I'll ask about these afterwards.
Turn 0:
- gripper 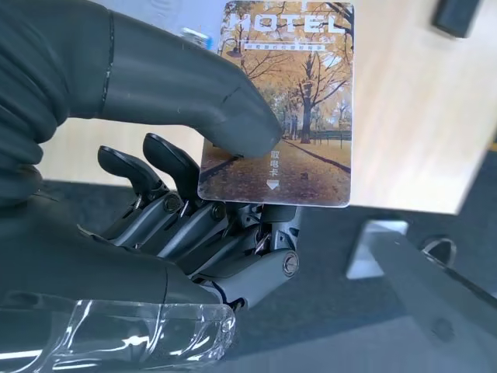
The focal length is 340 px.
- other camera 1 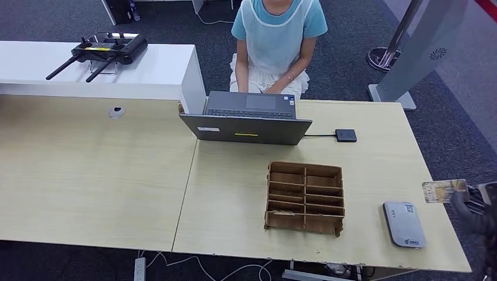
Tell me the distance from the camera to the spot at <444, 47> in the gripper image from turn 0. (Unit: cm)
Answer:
The depth is 38.1 cm.
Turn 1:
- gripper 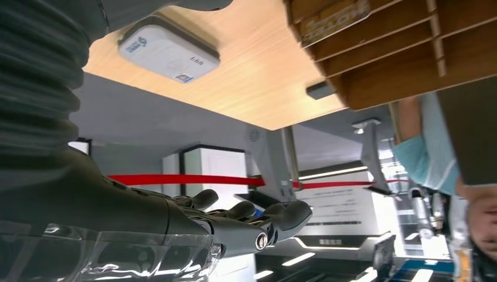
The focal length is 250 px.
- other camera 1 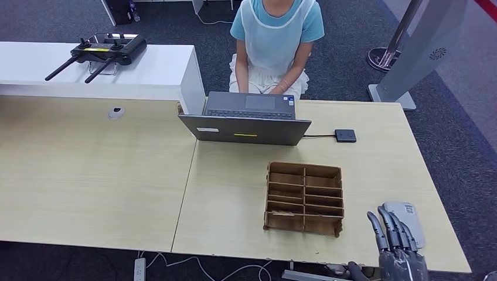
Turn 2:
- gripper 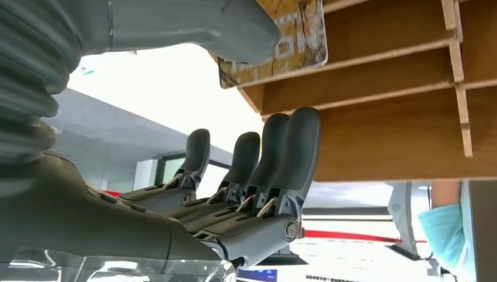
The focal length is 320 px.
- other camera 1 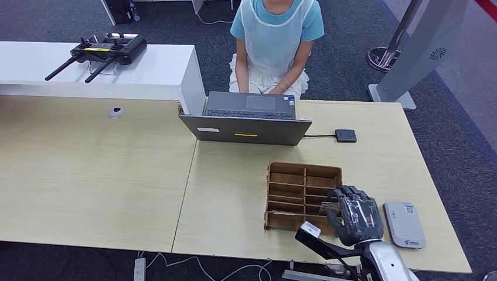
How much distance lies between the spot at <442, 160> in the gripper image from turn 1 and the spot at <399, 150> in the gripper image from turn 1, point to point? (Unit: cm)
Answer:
About 13.6 cm apart.
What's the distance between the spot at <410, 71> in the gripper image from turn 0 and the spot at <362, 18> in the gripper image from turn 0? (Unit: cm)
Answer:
9.4 cm or so.
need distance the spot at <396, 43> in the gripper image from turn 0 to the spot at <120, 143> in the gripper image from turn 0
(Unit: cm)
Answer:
Around 29.9 cm, point to point.
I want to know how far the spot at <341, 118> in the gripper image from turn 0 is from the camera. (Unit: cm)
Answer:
The spot at <341, 118> in the gripper image from turn 0 sits about 12.9 cm away.
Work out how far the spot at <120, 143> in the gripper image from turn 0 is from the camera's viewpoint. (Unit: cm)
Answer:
Close to 27.6 cm.
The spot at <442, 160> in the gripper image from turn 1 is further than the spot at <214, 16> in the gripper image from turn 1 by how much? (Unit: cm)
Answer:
It's 47.6 cm farther away.
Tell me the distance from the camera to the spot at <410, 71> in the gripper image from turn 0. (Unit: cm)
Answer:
It's 37.4 cm away.
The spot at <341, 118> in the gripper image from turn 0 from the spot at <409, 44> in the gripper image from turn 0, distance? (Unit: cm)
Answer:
I'd say 30.1 cm.
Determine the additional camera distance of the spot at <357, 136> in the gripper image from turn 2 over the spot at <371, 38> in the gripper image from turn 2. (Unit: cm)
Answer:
Something like 6.9 cm.
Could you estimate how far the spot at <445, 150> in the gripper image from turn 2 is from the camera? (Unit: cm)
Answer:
Estimated at 17.5 cm.
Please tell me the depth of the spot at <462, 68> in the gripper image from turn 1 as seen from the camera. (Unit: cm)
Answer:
Its depth is about 25.4 cm.
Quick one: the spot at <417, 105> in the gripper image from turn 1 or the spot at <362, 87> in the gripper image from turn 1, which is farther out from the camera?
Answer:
The spot at <417, 105> in the gripper image from turn 1.
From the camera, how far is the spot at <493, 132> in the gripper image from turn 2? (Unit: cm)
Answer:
16.5 cm from the camera.
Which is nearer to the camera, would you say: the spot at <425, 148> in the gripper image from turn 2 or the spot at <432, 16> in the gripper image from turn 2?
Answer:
The spot at <432, 16> in the gripper image from turn 2 is closer to the camera.
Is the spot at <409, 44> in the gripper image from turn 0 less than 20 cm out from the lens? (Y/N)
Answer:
N
